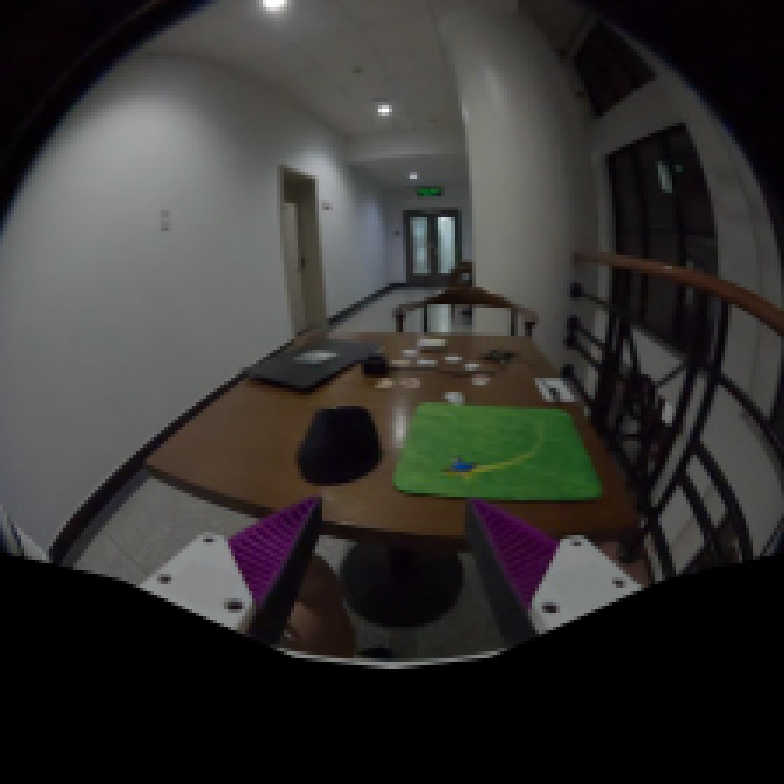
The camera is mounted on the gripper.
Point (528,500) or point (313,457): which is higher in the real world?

Point (313,457).

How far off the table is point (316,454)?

23 millimetres.

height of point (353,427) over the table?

41 millimetres.

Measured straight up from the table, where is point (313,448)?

28 millimetres.

